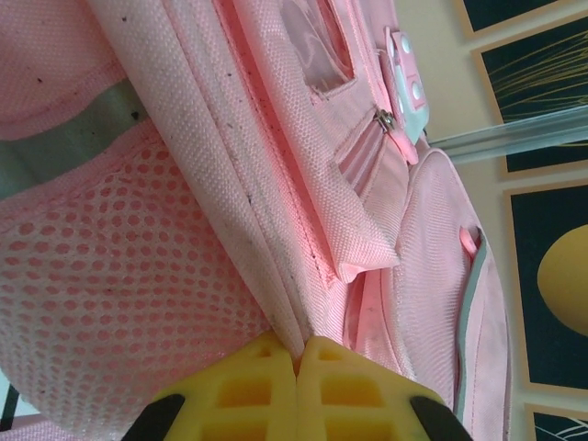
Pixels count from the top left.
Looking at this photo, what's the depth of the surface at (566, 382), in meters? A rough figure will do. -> about 0.53 m
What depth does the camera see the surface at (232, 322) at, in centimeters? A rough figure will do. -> about 9 cm
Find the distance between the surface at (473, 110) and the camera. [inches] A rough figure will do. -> about 24 in
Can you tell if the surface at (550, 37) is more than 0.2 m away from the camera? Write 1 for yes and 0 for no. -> 1
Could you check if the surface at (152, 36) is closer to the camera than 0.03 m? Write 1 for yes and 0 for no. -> 0
